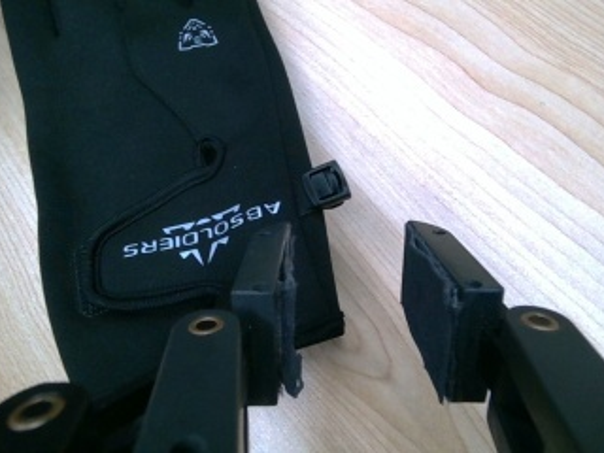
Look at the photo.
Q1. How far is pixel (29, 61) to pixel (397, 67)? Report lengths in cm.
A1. 15.0 cm

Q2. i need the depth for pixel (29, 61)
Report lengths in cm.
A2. 16.4 cm

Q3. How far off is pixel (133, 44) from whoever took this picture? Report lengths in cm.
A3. 15.6 cm

